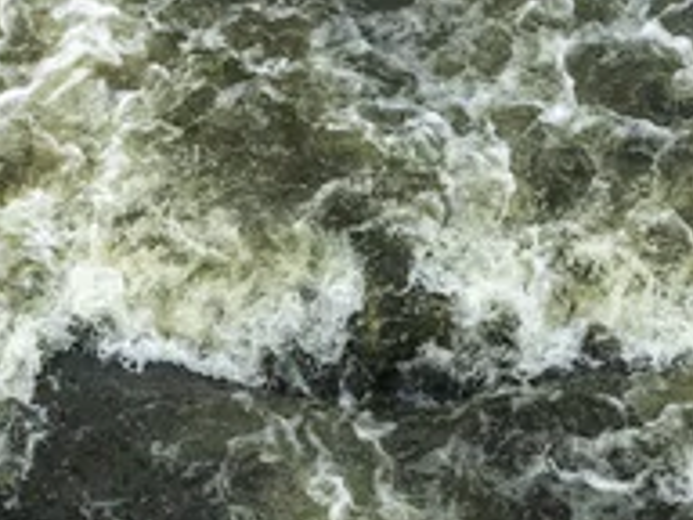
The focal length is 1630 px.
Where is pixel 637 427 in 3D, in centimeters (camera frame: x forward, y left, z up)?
(874, -158, -91)

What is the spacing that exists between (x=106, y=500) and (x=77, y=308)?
1395 mm

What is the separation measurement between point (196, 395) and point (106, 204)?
1595 mm

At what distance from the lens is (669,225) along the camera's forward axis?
966cm

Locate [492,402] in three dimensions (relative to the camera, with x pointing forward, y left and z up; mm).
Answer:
(9035, -811, -793)

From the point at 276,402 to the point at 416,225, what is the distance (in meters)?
1.46

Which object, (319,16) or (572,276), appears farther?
(319,16)

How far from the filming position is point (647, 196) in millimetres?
9830

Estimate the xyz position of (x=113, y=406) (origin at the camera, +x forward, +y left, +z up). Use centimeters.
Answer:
(940, 128, -82)

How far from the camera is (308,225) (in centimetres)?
999

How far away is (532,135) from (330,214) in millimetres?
1401

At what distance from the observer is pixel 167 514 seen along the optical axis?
347 inches

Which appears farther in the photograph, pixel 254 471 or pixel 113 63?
pixel 113 63

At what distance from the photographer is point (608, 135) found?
403 inches

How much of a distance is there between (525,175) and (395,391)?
176 cm

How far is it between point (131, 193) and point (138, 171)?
0.19 m

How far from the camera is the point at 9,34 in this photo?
1157cm

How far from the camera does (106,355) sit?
9.68 meters

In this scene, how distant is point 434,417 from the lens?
9026 mm

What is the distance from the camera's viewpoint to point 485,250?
31.9 ft
